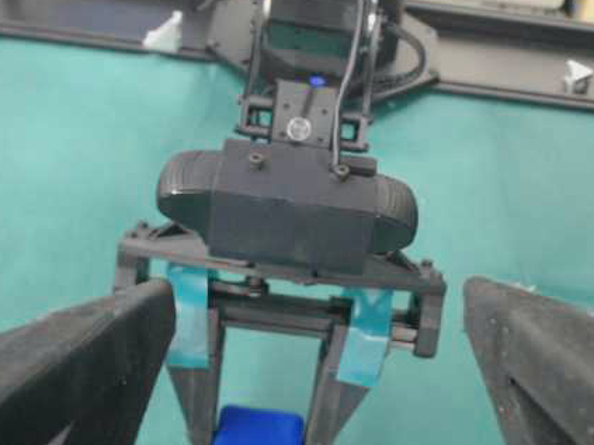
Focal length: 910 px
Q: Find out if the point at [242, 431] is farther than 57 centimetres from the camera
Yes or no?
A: no
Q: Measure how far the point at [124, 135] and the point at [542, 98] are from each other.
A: approx. 33.6 centimetres
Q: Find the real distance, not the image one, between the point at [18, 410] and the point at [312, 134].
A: approx. 24.5 centimetres
